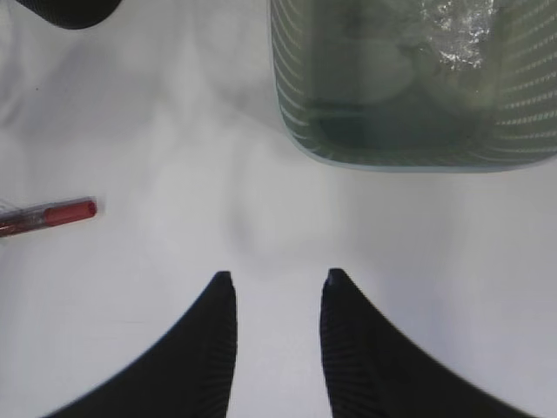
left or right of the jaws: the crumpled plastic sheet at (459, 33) Right for the crumpled plastic sheet at (459, 33).
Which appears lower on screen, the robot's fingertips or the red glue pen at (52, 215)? The robot's fingertips are lower in the picture.
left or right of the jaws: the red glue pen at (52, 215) Left for the red glue pen at (52, 215).
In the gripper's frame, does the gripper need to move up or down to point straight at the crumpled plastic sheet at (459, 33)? The gripper should go up.
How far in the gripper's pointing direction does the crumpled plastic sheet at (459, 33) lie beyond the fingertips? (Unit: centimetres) 19.4 cm more.
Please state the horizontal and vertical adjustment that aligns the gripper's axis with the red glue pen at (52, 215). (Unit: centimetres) It's 15.5 cm left and 6.7 cm down.
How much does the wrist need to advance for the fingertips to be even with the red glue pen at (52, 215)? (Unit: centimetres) 17.5 cm more.
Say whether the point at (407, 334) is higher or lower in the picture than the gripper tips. The point at (407, 334) is lower in the picture.
